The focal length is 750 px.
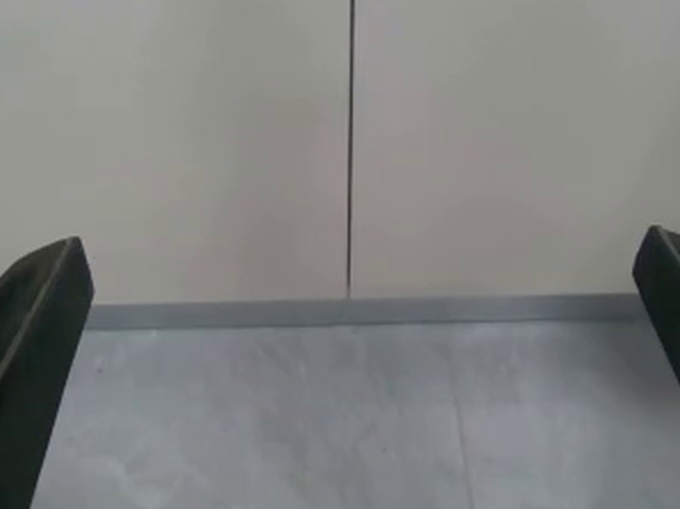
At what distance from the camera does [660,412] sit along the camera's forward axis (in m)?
0.893

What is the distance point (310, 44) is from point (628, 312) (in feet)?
1.957

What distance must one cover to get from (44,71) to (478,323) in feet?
2.045

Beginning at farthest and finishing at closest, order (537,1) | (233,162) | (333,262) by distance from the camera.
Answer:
(333,262)
(233,162)
(537,1)

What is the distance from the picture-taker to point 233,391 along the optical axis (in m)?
0.933

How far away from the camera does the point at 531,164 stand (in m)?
0.734

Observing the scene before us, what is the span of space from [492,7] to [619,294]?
1.390ft

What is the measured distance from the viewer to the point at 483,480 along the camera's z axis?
834 mm

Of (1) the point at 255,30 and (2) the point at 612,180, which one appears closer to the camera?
(1) the point at 255,30

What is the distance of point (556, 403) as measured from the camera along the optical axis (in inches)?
35.61

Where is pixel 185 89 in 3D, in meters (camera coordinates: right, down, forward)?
(-0.136, -0.145, 0.653)

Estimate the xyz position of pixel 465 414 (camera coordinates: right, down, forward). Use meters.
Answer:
(0.152, 0.195, 0.895)

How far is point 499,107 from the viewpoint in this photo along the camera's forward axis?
0.682m

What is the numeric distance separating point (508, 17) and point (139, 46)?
30.5 cm

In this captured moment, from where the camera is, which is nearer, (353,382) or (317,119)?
(317,119)

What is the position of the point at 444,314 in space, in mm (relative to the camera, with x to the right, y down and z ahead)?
(140, 81, 991)

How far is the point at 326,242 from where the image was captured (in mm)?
802

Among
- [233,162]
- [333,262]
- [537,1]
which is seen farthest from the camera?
[333,262]

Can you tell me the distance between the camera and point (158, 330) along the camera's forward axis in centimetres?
100.3

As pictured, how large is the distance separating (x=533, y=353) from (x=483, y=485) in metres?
0.205

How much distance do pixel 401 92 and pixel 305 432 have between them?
435 millimetres

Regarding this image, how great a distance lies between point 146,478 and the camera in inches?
33.35

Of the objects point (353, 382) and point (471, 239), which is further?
point (353, 382)
